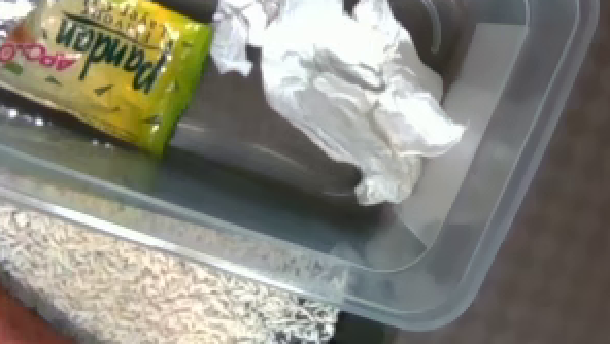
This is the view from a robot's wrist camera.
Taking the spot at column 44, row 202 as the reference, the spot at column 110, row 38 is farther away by 0.075 m.
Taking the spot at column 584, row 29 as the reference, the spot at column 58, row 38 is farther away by 0.072 m.
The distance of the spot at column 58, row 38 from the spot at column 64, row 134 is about 0.038 m.
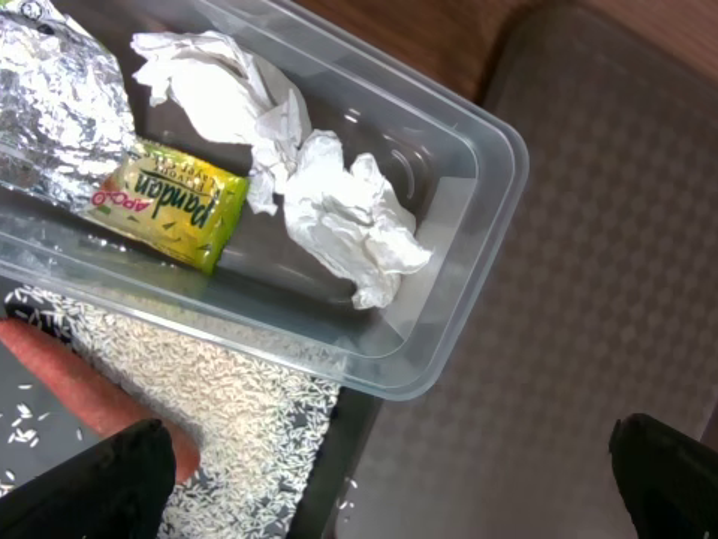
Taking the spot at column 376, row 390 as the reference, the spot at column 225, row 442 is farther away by 0.090 m.
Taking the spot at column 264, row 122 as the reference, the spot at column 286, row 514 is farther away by 0.094 m.
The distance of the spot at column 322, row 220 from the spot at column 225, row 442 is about 0.151 m.
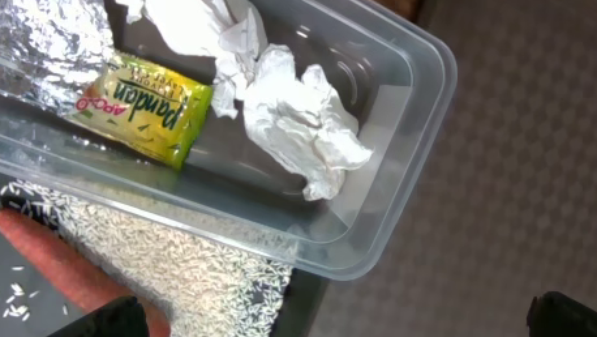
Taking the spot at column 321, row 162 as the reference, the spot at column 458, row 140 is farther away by 0.046 m.
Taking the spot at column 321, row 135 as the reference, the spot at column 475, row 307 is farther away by 0.084 m.
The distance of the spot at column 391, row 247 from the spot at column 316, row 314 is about 0.077 m.
